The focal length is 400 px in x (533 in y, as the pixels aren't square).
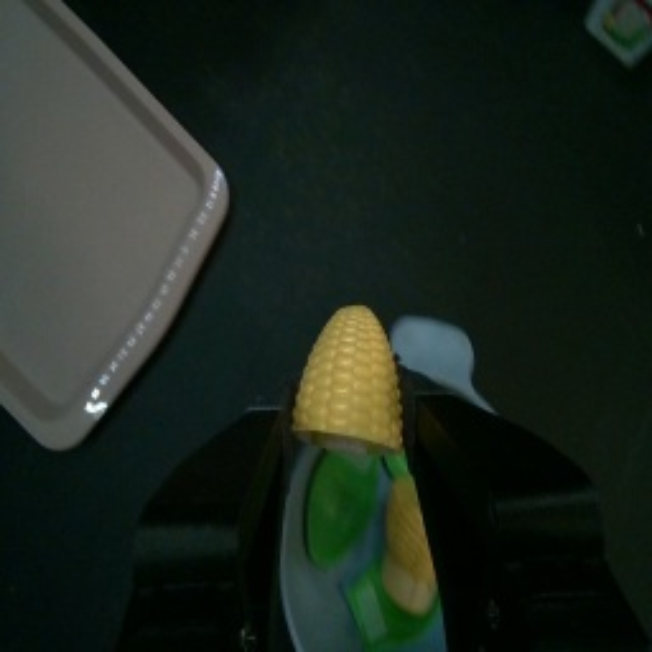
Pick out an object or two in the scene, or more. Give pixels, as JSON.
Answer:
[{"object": "bowl", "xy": [454, 378]}]

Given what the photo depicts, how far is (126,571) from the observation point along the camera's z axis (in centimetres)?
24.5
